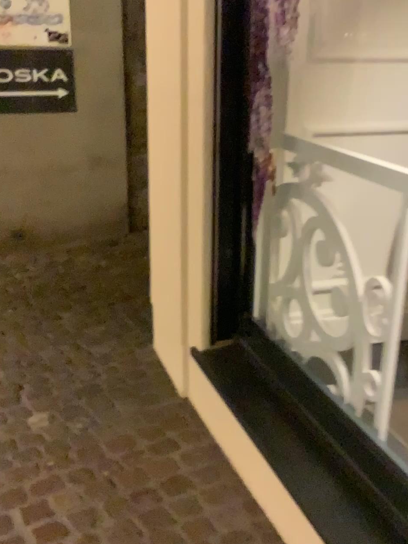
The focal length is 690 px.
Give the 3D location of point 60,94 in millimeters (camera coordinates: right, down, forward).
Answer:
(-956, -1183, 4623)

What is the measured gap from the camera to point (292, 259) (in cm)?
239

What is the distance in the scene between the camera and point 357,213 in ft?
7.96

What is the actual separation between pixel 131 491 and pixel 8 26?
129 inches

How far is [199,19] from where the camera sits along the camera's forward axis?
90.6 inches

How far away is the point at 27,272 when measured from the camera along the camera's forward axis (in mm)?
4377

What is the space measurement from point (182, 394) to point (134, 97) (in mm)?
2765

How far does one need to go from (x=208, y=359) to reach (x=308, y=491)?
0.79 m

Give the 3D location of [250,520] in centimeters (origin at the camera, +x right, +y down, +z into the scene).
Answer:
(14, 73, 203)

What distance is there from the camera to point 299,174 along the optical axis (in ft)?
7.06

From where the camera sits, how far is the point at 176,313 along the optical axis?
2746mm

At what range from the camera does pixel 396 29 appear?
2247mm

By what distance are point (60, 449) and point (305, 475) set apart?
3.24 feet

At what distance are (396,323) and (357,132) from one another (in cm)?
75

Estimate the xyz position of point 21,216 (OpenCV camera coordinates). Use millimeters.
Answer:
(-1254, -378, 4777)

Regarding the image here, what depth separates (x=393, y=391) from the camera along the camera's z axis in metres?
2.85

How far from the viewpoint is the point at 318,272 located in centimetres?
233

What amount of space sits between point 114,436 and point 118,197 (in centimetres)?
272
